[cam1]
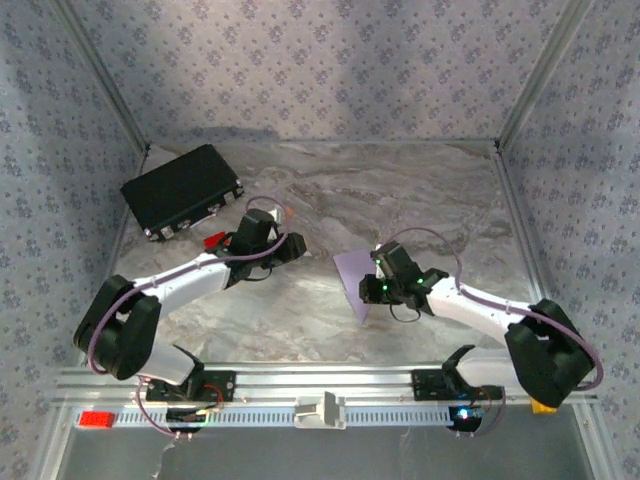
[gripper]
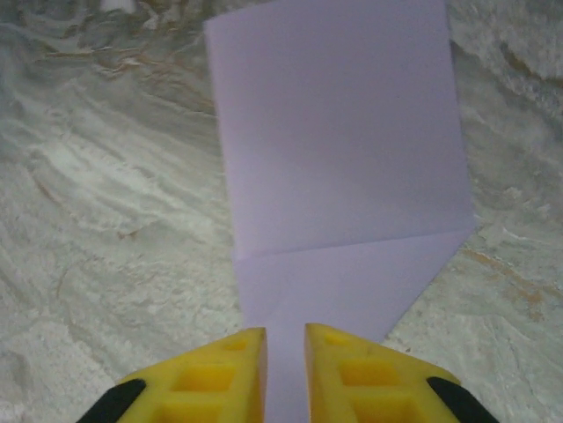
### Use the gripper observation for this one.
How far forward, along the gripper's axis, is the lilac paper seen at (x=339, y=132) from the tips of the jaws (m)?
0.08 metres forward.

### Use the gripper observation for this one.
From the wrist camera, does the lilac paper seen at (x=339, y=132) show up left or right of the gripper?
I'm going with right.

